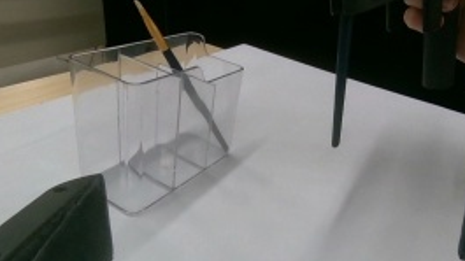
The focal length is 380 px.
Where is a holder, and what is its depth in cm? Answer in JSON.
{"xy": [155, 119], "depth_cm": 24.5}
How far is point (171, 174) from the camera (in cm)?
28.9
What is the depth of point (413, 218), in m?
0.322
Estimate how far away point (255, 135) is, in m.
0.403
